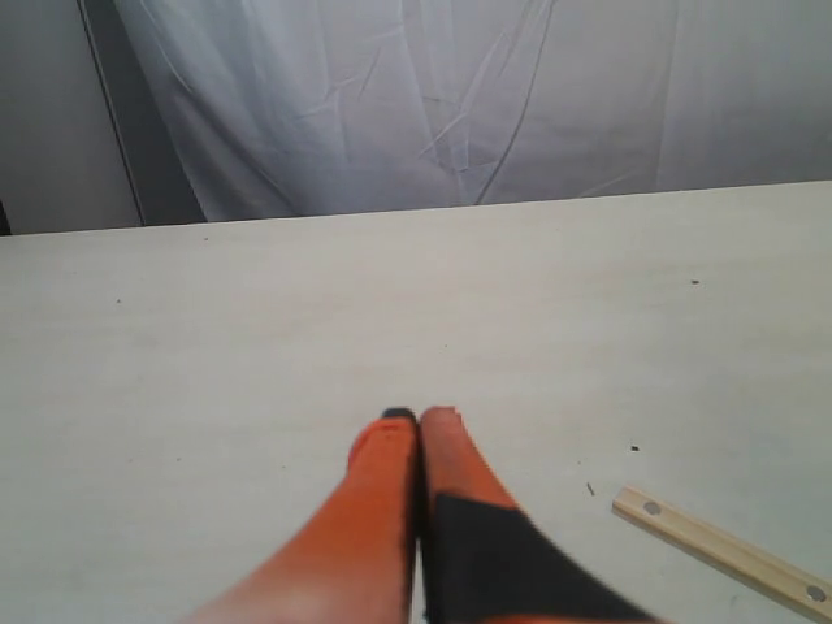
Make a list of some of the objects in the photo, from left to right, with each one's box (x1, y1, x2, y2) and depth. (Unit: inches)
translucent plastic sheet: [118, 0, 832, 220]; 33.0 in
wooden stick: [612, 486, 832, 624]; 12.7 in

